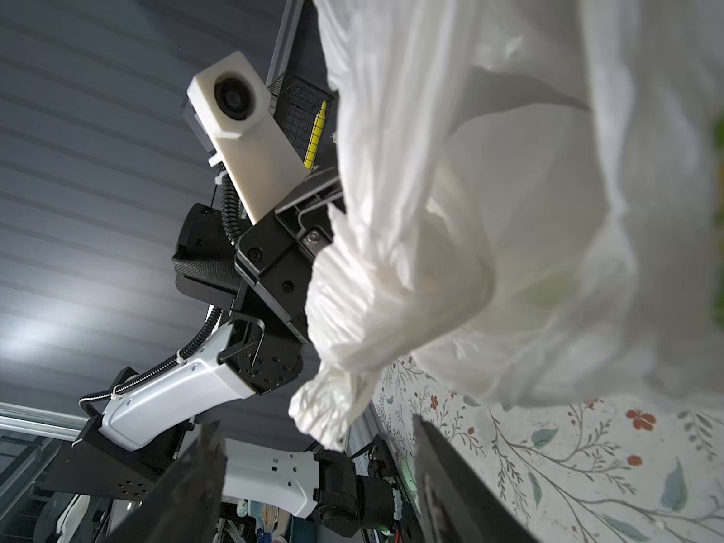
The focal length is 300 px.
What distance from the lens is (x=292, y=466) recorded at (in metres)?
0.425

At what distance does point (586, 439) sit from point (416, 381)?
26.9 centimetres

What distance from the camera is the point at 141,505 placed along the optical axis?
0.058 m

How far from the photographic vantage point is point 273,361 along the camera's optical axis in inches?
10.11

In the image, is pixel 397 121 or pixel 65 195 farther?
pixel 65 195

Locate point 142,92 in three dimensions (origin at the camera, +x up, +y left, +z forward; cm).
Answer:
(32.1, 42.2, 52.5)

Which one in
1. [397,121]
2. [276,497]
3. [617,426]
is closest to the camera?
[397,121]

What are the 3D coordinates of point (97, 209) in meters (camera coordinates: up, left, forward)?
(0.117, 0.538, 0.546)

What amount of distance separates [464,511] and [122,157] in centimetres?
73.1

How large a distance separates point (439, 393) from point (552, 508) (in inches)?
7.31

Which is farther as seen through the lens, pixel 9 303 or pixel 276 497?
pixel 9 303

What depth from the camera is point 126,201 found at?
0.557 meters

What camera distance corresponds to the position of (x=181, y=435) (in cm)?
37.0

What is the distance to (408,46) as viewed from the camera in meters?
0.049

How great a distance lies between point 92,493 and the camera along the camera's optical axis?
0.327 m

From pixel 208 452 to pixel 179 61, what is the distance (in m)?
0.693

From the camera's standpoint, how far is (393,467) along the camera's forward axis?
528 millimetres

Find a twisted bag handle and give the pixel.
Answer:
(326, 408)
